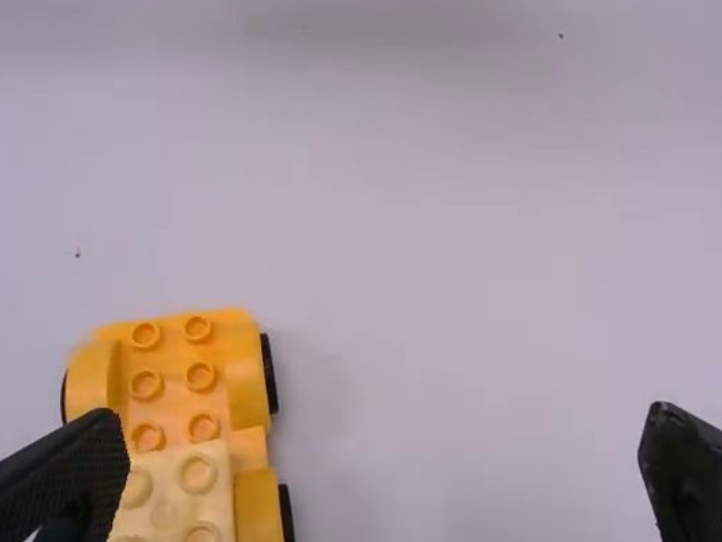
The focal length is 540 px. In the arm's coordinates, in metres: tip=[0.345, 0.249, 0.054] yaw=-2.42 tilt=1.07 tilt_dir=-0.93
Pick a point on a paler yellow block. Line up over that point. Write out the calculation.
Paler yellow block: at (182, 507)
Going straight down, the gripper lands at: (341, 513)
Gap right in the image ~ -0.042 m
Gap up in the image ~ -0.004 m
Image right, in the arm's axes = (cos(yaw), sin(yaw)) = (cos(-2.42), sin(-2.42)) = (-0.751, -0.661)
Image up, in the arm's axes = (-sin(yaw), cos(yaw)) = (0.661, -0.751)
Move = gap right * image right + gap up * image up = -0.042 * (-0.751, -0.661) + (-0.004) * (0.661, -0.751) = (0.029, 0.031) m
Target = tip + move = (0.345, 0.249) + (0.029, 0.031) = (0.374, 0.280) m
Length of the move = sqrt(0.029**2 + 0.031**2) = 0.042 m
Lined up before the move (within 0.02 m)? 0.042 >= 0.02, so no
